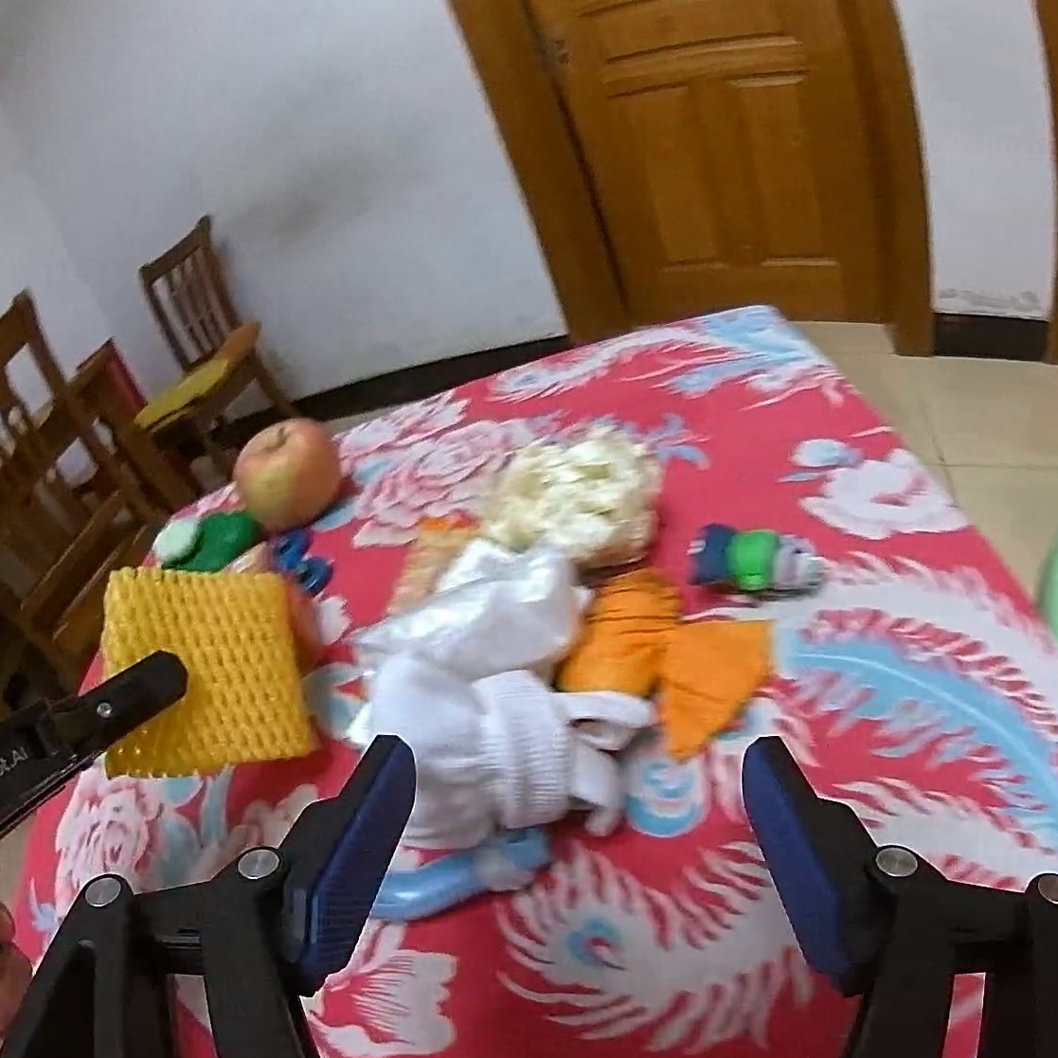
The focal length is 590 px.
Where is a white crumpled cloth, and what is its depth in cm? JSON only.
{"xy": [502, 703], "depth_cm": 13.8}
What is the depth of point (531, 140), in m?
1.121
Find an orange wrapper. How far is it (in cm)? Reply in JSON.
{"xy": [662, 655], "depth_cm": 18.6}
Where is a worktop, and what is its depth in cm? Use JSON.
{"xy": [785, 1034], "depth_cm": 11.1}
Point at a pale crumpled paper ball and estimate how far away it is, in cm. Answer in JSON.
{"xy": [578, 490], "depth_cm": 21.6}
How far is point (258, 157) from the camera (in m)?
1.168
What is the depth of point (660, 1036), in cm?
12.0
